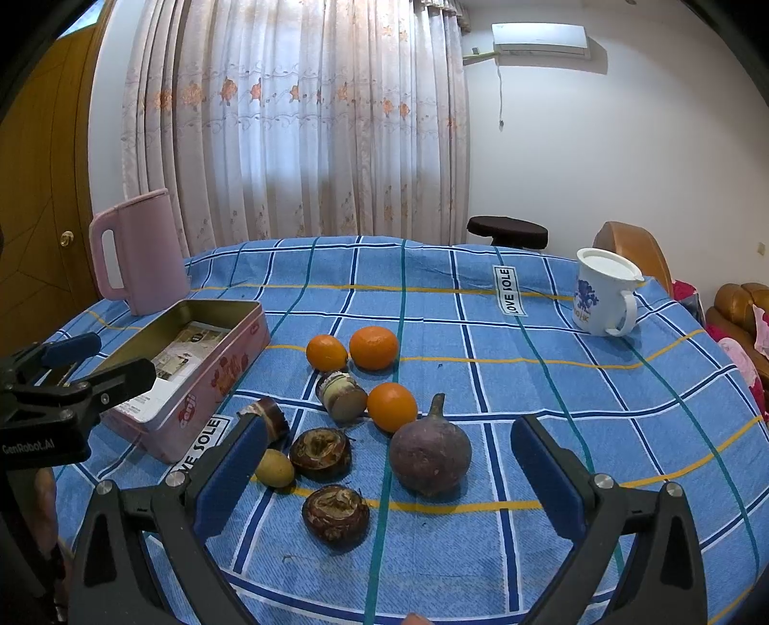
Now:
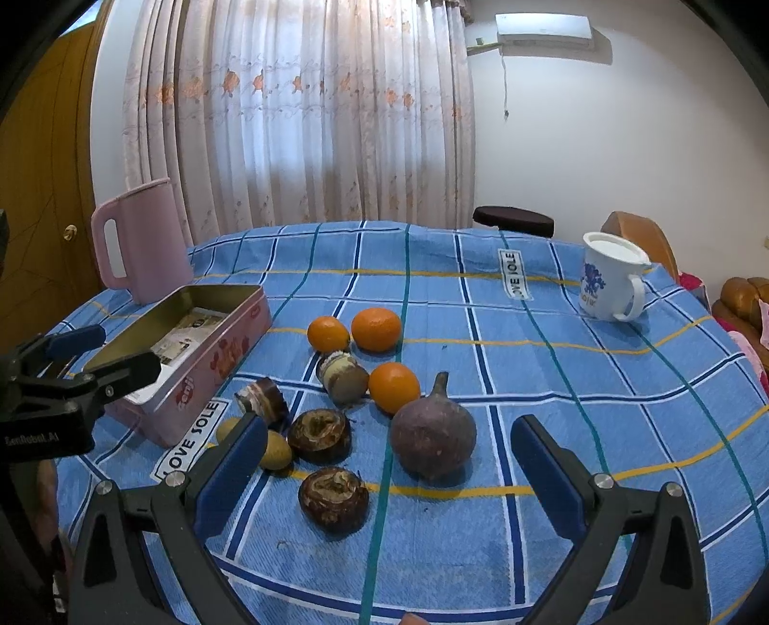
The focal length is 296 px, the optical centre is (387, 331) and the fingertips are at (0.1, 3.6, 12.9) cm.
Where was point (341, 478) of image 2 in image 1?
[343, 496]
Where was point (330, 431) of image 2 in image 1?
[331, 450]
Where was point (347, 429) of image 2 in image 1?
[347, 448]
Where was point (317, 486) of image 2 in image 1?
[320, 504]
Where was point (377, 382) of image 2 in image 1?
[375, 402]
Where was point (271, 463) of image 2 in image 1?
[274, 480]
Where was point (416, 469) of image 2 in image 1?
[415, 487]
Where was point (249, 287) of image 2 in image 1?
[248, 304]
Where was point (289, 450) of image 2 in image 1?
[291, 468]
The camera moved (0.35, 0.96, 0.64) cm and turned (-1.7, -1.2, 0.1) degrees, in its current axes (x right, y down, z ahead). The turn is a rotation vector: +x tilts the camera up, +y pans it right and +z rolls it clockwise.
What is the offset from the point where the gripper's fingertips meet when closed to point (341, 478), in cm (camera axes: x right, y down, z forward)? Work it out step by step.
In image 1: (343, 496)
Lens distortion: too large to triangulate
Estimated depth ≈ 14.3 cm
Right of the camera ≈ -2.5 cm
Down from the camera ≈ 7.9 cm
Offset = (right, down, depth) − fingertips = (-2.5, 7.9, 14.3) − (0.1, 3.6, 12.9) = (-2.6, 4.3, 1.4) cm
Between the fingers? no
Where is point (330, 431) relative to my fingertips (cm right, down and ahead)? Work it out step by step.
In image 1: (331, 450)
Lens distortion: small
Without the rotation = (331, 450) rotated by (1.7, 1.2, -0.1) degrees = (338, 440)
Disparity in y = 440 − 431 = 9 px, too small to triangulate
Estimated depth ≈ 17.8 cm
Right of the camera ≈ -3.6 cm
Down from the camera ≈ 6.4 cm
Offset = (right, down, depth) − fingertips = (-3.6, 6.4, 17.8) − (0.1, 3.6, 12.9) = (-3.7, 2.8, 4.9) cm
Between the fingers? no
